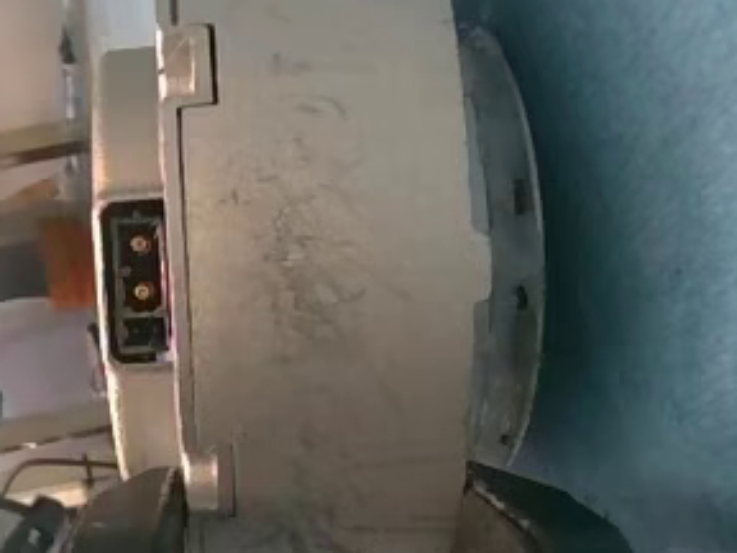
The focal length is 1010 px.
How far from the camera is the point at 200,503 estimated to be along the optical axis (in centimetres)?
9.0

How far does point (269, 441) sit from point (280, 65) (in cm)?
3.4

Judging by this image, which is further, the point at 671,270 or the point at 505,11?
the point at 505,11

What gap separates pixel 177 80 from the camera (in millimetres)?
90

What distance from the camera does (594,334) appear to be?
0.389ft

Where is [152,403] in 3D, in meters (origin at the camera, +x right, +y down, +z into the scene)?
(-0.022, 0.013, 0.102)

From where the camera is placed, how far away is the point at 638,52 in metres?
0.106

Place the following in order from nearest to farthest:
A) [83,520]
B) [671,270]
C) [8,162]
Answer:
[83,520] < [671,270] < [8,162]

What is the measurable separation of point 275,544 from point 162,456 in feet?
0.057

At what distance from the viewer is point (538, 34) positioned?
122 millimetres

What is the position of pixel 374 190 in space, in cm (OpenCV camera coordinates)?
(0.0, -0.7, 8.9)

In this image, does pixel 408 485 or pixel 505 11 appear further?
pixel 505 11

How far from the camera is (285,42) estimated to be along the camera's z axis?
0.094 m

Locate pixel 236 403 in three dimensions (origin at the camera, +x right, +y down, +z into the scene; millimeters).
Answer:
(-12, 11, 88)

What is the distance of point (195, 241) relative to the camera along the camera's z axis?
0.087m

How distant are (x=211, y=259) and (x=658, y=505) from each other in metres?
0.057

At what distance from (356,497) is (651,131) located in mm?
46

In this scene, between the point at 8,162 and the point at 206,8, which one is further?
the point at 8,162

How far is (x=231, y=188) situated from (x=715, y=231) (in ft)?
0.144

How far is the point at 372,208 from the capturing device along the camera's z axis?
89 mm

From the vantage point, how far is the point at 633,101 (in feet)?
0.352

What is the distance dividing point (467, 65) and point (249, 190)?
35mm

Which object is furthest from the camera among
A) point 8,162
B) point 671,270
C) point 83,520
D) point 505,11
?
point 8,162
